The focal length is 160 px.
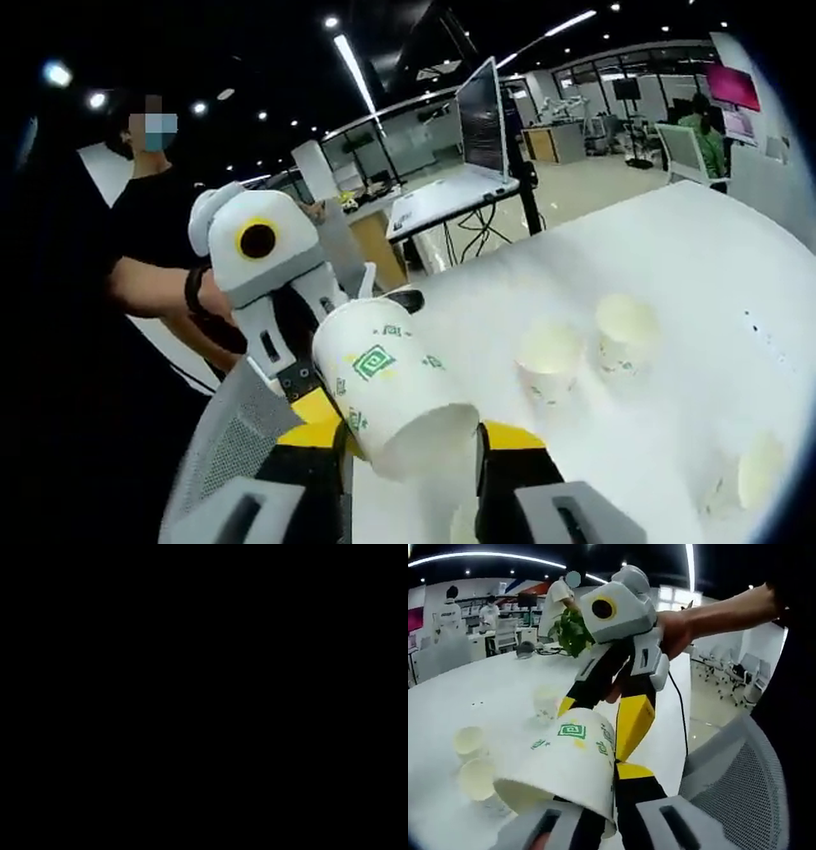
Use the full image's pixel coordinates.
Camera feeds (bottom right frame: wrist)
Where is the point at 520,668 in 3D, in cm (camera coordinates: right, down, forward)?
(-47.0, -14.1, 70.6)

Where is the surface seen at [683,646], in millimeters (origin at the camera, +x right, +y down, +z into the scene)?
(115, -78, 224)

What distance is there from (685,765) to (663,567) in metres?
5.228

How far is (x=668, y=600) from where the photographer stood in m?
4.438

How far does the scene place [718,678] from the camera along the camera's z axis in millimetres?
3810

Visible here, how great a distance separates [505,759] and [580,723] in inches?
10.87

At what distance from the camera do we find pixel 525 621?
3355 millimetres

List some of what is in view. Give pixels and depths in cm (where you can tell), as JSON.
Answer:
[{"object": "paper cup", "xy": [567, 765], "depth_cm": 6.8}, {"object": "white table", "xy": [455, 702]}]

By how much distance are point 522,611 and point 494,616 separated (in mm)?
1566

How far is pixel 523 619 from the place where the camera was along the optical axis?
3311 millimetres

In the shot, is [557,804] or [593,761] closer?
[557,804]

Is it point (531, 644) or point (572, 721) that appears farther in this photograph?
point (531, 644)

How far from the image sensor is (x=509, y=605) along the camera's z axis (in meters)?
3.425

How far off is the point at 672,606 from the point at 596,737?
5.777m

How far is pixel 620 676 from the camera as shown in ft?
0.695

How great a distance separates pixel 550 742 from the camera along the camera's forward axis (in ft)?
0.271

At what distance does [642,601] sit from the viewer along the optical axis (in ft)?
0.465
